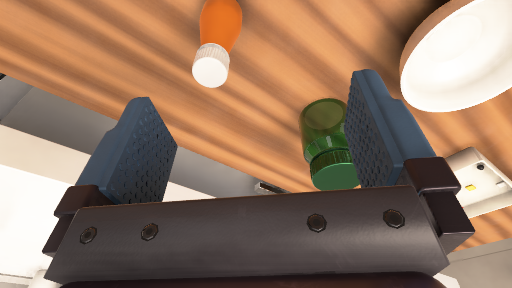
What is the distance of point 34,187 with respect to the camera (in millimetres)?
314

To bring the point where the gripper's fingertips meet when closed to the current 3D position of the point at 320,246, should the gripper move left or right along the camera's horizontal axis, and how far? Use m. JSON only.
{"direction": "right", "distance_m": 0.017}

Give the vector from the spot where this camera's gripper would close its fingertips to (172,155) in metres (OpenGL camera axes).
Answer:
(-0.044, -0.022, -0.009)

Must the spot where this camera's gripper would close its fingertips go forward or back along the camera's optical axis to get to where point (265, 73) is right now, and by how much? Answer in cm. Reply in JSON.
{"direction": "forward", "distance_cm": 15.0}

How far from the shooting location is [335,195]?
65mm

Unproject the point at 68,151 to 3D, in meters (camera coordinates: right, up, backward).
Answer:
(-0.244, -0.010, -0.329)

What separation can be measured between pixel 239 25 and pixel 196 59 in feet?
0.228

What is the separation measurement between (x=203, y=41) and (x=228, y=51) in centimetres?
1.9

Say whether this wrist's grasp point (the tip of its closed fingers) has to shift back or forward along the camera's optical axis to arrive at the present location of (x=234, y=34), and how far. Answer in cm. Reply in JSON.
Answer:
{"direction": "forward", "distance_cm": 7.0}

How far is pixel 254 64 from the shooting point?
27.2cm

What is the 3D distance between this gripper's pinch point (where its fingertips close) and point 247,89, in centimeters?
17.4

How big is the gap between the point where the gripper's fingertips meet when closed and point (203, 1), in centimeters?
15.3

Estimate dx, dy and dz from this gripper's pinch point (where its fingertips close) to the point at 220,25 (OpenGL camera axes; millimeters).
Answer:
(-25, 74, -60)

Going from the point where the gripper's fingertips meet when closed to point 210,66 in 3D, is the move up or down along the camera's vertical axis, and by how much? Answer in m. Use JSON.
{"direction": "up", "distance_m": 0.035}

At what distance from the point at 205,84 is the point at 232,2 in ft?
0.288

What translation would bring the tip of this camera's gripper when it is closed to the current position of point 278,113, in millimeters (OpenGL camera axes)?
(31, 24, -195)

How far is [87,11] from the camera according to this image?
232 millimetres

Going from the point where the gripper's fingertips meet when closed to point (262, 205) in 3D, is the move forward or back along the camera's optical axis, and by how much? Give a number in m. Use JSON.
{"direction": "back", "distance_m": 0.064}

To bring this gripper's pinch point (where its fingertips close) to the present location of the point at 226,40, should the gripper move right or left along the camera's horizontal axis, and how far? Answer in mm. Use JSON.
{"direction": "left", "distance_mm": 20}

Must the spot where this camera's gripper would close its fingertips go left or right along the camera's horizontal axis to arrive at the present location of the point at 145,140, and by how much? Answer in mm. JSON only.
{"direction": "left", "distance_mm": 48}
